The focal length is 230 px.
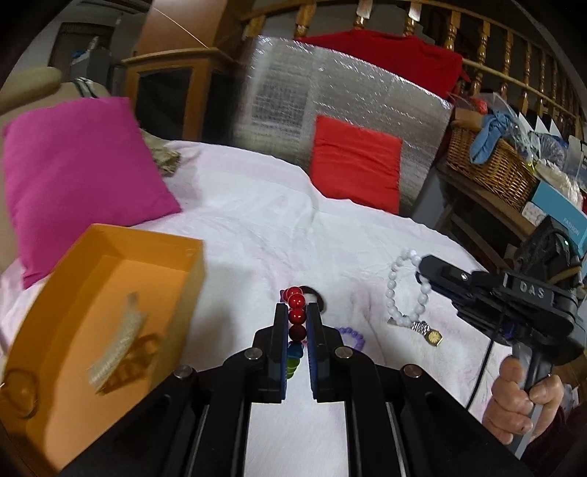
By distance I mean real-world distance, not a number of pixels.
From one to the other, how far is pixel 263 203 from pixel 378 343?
40.3cm

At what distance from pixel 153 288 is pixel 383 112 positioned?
1055mm

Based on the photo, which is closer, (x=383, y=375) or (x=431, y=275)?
(x=383, y=375)

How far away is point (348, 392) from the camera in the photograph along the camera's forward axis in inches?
2.56

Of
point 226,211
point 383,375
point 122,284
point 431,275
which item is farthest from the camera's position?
point 226,211

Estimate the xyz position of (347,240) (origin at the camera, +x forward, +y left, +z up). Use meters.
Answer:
(0.493, -0.123, 0.025)

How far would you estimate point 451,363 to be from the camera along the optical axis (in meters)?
0.26

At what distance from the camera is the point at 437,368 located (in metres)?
0.25

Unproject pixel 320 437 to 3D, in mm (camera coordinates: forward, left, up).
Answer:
(166, -28, -183)

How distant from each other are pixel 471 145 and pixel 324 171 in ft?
1.98

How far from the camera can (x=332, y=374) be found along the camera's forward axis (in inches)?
2.96

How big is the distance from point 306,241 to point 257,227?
10.2 centimetres

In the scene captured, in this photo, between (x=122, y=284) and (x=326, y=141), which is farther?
(x=326, y=141)

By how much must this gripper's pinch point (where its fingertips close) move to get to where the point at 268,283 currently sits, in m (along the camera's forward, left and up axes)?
(0.193, 0.035, -0.011)

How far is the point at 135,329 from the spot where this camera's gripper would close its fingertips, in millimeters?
139

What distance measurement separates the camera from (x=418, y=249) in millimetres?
551

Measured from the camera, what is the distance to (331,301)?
327 millimetres

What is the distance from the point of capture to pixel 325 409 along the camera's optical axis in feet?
0.63

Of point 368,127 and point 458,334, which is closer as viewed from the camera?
point 458,334

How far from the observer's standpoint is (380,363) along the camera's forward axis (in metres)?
0.25

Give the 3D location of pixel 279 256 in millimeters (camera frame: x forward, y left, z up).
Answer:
(383, 24, -7)

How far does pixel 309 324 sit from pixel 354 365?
0.04 m

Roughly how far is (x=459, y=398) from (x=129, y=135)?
0.76 meters

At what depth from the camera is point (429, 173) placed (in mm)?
993

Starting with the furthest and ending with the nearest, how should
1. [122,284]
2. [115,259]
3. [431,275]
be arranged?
[115,259] > [122,284] > [431,275]

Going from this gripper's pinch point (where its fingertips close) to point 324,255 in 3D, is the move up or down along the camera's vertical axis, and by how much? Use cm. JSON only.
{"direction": "up", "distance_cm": 2.7}

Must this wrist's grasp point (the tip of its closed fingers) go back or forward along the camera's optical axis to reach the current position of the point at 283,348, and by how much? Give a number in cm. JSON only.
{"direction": "back", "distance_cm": 4.4}
